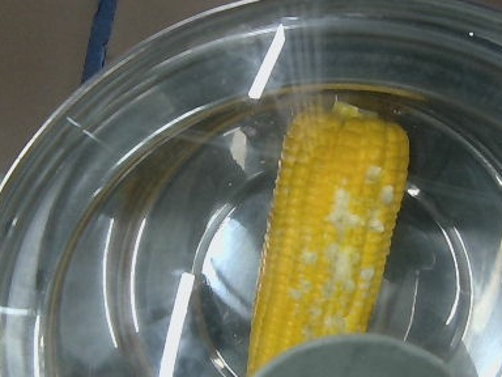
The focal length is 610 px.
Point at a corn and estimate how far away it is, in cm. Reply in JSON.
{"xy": [340, 186], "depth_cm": 22.6}
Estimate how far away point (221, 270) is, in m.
0.30
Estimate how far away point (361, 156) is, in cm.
22.3
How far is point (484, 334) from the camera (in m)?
0.29
